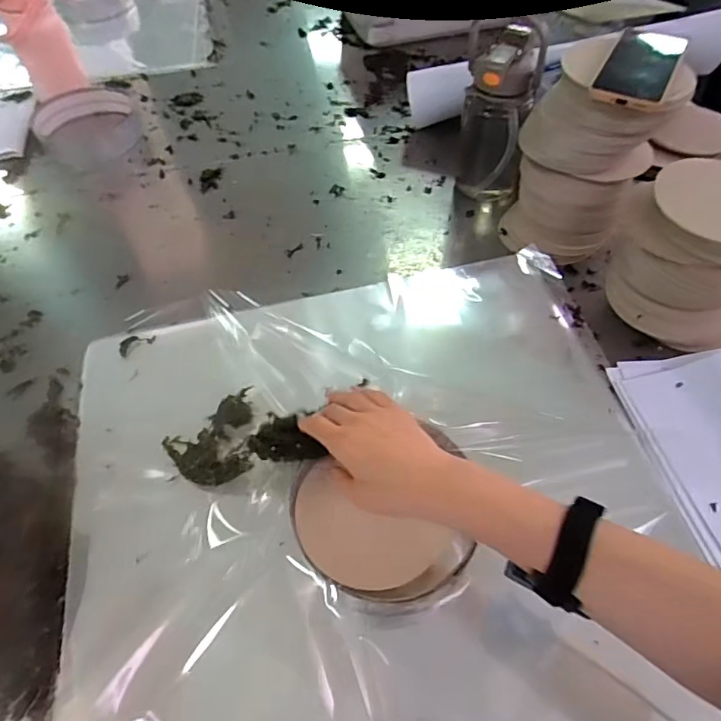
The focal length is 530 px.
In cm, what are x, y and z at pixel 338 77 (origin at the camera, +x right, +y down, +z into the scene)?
(-4.6, -57.5, 107.5)

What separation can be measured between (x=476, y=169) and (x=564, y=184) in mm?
152

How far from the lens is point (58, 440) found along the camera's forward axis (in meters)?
0.581

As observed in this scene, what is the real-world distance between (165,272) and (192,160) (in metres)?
0.278

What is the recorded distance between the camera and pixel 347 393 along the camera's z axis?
51.3 centimetres

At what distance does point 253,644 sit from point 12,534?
0.780 feet

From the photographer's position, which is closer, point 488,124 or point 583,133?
point 583,133

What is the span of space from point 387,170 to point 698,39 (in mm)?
493

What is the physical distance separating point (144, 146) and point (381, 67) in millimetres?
526

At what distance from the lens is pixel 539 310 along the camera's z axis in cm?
69.0

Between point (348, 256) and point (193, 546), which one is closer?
point (193, 546)

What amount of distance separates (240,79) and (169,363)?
2.368ft

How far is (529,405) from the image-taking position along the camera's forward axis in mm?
608

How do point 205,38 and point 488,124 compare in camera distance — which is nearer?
point 488,124

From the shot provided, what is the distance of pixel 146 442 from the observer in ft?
1.904

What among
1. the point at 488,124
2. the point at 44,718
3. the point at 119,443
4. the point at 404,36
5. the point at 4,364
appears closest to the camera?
the point at 44,718

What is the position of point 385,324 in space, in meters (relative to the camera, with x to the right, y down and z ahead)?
(0.032, -0.046, 0.677)

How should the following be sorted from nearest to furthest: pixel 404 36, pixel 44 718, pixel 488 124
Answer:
pixel 44 718 → pixel 488 124 → pixel 404 36

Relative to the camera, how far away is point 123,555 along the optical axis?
1.674ft

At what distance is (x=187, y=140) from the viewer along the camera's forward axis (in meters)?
0.950

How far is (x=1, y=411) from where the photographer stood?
0.612m

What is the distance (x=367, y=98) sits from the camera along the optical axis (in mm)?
1025

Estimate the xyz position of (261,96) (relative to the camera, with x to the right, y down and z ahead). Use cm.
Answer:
(-19.4, -51.6, 103.4)
